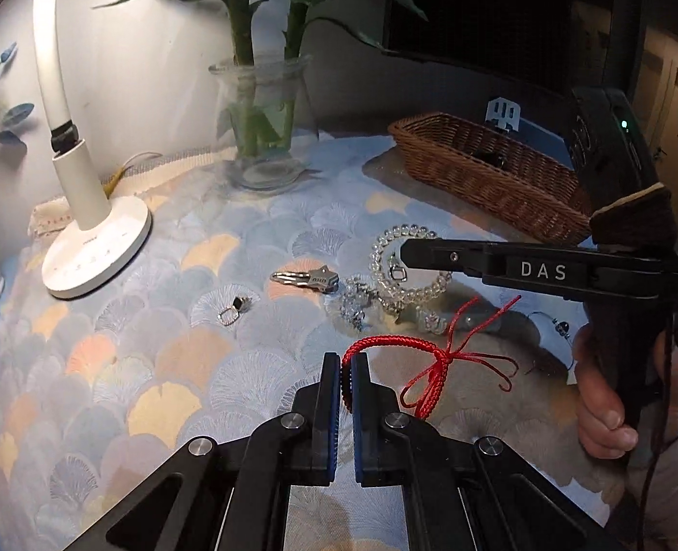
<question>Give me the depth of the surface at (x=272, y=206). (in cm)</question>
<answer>Estimated at 31.4 centimetres.</answer>
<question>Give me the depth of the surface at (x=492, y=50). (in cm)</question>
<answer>Estimated at 35.7 centimetres.</answer>
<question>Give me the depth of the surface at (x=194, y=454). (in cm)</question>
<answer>Estimated at 6.0 centimetres.</answer>
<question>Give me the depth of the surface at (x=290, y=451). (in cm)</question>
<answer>Estimated at 7.0 centimetres.</answer>
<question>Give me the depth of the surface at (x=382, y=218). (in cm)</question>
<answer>Estimated at 30.5 centimetres.</answer>
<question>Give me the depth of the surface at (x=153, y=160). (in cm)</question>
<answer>Estimated at 34.6 centimetres.</answer>
